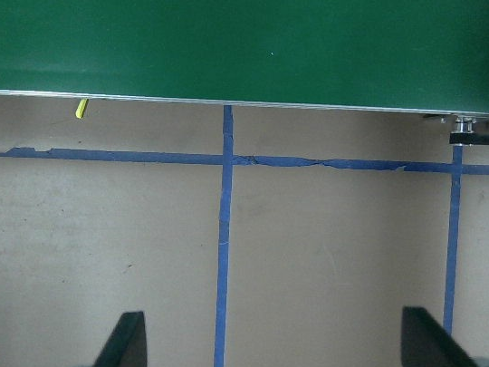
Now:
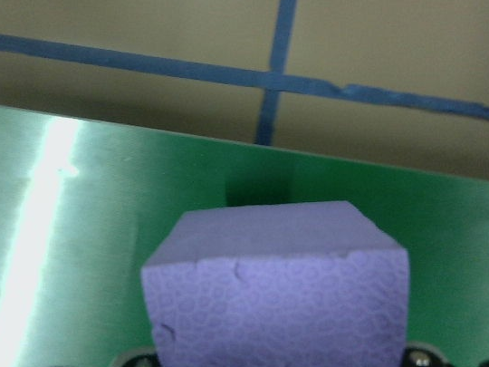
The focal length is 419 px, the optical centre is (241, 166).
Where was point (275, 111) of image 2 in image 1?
out of view
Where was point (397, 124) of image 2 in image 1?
out of view
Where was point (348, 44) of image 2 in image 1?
out of view
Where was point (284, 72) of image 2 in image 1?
out of view
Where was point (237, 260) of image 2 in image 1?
out of view
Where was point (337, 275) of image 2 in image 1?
out of view
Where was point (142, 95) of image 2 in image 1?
out of view
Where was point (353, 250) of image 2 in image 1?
out of view
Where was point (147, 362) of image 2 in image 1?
on the gripper
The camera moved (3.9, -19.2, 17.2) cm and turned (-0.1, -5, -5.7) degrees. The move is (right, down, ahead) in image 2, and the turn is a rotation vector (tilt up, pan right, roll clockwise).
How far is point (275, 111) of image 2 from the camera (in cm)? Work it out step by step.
Match in image 1: out of view, so can't triangulate
Estimated depth ≈ 24.4 cm
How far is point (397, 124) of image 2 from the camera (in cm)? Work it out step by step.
Match in image 1: out of view, so can't triangulate
Estimated depth ≈ 24.2 cm
